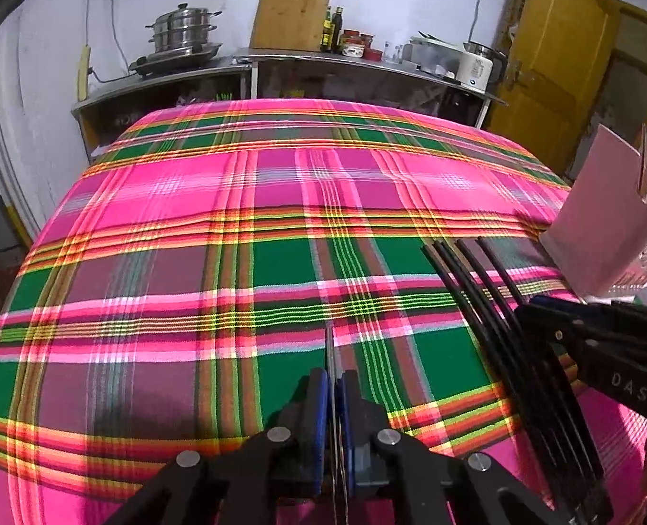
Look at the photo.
| the black chopsticks @ <479, 294> vs the thin metal utensil @ <330, 351> nearer | The thin metal utensil |
| nearer item, the plaid cloth @ <174, 237> vs the spot at <498, 195> | The plaid cloth @ <174, 237> |
| range to the spot at <470, 301> | 165 mm |
| the plaid cloth @ <174, 237> to the black chopsticks @ <479, 294> dist | 199 mm |
